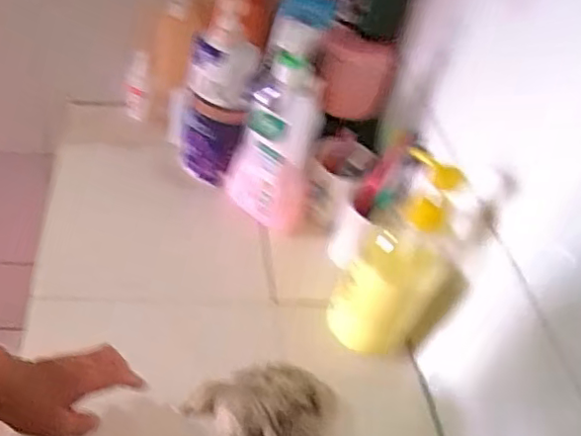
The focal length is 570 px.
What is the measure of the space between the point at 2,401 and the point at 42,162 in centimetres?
60.0

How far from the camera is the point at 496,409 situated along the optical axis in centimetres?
56.9

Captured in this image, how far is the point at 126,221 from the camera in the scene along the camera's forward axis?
2.741ft

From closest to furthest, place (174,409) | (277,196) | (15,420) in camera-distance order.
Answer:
(15,420), (174,409), (277,196)

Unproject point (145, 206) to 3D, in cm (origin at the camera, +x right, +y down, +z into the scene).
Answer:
(-22.2, -1.8, 84.5)

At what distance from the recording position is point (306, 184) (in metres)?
0.799

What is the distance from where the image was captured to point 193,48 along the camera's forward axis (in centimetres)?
71.8

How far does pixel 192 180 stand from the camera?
0.846 m

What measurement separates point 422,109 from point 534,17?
0.192 m

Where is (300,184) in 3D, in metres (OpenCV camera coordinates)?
(0.007, -0.046, 0.802)

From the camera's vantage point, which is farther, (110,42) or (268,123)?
(110,42)

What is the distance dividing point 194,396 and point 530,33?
0.485m

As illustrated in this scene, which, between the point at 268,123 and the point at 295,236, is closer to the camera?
the point at 268,123

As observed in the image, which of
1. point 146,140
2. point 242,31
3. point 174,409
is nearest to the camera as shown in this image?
point 174,409

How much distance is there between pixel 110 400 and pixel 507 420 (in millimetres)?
375

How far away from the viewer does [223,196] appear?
2.737 feet

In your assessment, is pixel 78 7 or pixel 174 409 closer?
pixel 174 409

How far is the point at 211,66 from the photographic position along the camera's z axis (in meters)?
0.713

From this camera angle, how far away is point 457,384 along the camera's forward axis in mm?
634

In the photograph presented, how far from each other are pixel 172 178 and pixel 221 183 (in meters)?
0.083

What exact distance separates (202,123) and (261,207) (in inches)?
5.55

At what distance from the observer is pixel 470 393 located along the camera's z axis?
2.001 ft

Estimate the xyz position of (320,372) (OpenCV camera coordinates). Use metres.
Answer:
(0.030, 0.184, 0.704)
